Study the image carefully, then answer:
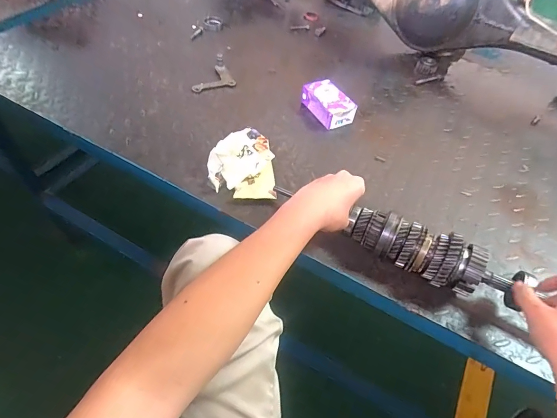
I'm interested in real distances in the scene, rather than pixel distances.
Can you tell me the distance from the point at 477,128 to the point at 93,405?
2.682ft

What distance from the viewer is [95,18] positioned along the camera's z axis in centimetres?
91.3

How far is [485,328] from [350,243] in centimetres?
20.9

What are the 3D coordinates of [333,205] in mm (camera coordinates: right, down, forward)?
(69, -4, 433)

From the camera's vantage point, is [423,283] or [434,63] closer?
[423,283]

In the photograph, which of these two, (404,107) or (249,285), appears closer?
(249,285)

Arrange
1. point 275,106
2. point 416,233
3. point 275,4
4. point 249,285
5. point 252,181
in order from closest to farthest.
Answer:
point 249,285 → point 416,233 → point 252,181 → point 275,106 → point 275,4

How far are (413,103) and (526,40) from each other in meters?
0.25

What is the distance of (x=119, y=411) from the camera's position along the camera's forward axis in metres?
0.26

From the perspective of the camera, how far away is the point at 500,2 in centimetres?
72.5

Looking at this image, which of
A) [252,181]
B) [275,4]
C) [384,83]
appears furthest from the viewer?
[275,4]

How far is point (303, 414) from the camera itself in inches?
29.18

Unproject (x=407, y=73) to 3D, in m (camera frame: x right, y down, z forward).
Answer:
(0.317, -0.333, 0.852)

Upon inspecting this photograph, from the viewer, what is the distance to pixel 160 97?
716mm

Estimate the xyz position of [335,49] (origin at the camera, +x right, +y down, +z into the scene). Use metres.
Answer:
(0.150, -0.417, 0.905)

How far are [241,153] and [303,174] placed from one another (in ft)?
0.38

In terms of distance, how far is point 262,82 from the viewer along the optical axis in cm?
79.0

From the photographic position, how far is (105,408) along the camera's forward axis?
0.26 meters

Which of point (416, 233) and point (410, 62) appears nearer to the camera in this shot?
point (416, 233)

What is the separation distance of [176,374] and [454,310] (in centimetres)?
37.5

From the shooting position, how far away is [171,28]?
90.0cm

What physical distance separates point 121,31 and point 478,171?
2.940ft

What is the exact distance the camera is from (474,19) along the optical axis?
30.03 inches
